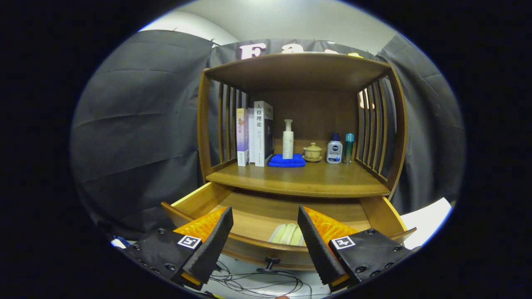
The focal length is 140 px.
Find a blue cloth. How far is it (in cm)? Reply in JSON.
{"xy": [277, 162], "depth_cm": 48.8}
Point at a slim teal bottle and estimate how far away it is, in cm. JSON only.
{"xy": [350, 137], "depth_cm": 46.5}
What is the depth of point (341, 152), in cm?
49.2
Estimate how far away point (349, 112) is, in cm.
51.7
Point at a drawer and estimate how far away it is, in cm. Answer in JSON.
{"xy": [263, 210], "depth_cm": 38.9}
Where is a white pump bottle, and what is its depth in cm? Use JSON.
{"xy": [287, 134], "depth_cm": 52.7}
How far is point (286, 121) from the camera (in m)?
0.527
